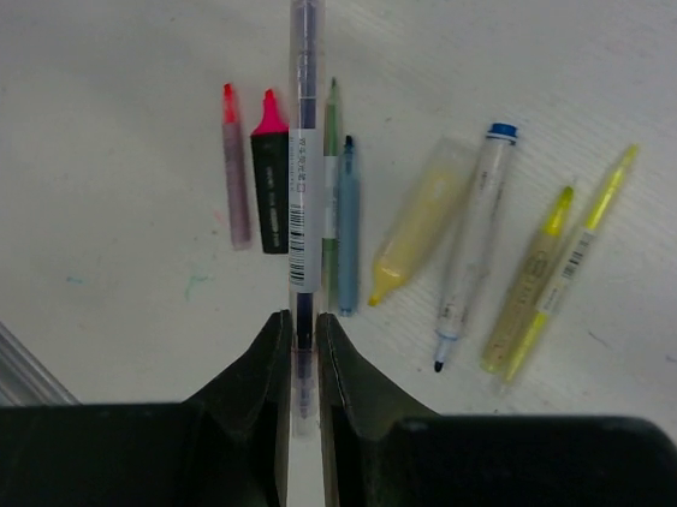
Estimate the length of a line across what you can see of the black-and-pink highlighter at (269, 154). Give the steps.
Actual size ≈ 9.9 cm
Endpoints: (269, 89), (269, 254)
Size in pixels = 254 − 89 = 165 px
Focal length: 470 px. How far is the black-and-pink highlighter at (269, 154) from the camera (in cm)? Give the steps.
Depth = focal length × actual size ÷ size in pixels = 470 × 9.9 ÷ 165 = 28.2 cm
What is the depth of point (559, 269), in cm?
23.8
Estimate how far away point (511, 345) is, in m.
0.251
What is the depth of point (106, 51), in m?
0.333
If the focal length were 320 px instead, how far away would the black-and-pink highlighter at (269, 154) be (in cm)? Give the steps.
Depth = focal length × actual size ÷ size in pixels = 320 × 9.9 ÷ 165 = 19.2 cm
